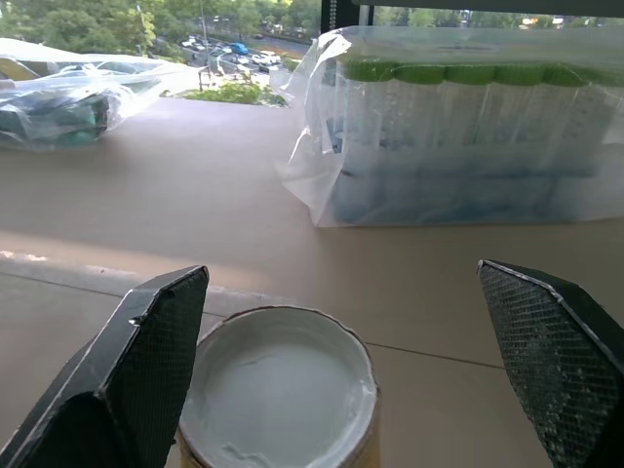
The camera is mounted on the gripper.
In this image, the depth of the point at <468, 53> is roughly 24.5 centimeters.
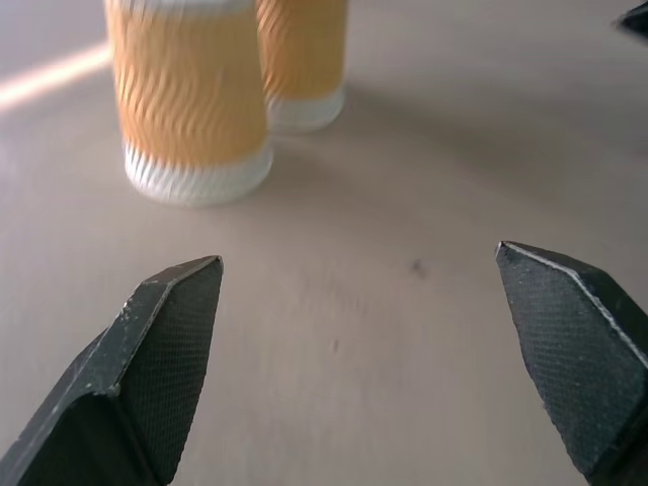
In this image, the depth of the point at <72, 237> is roughly 16.1 centimeters.
